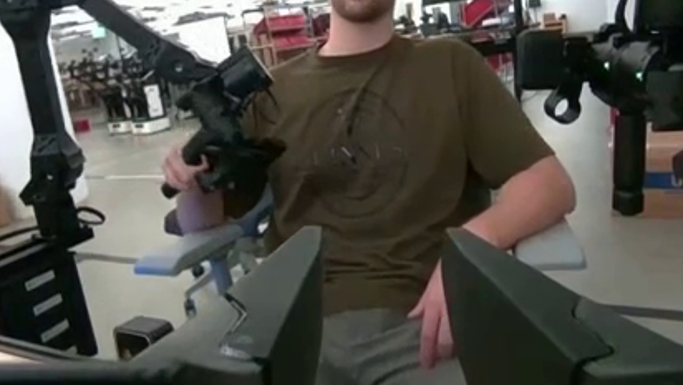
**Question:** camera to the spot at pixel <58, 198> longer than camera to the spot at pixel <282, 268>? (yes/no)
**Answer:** Yes

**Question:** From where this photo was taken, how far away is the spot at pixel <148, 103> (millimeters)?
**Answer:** About 4403 millimeters

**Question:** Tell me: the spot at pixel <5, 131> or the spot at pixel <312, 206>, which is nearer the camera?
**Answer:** The spot at pixel <312, 206>

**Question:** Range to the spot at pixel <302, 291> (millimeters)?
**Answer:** About 78 millimeters

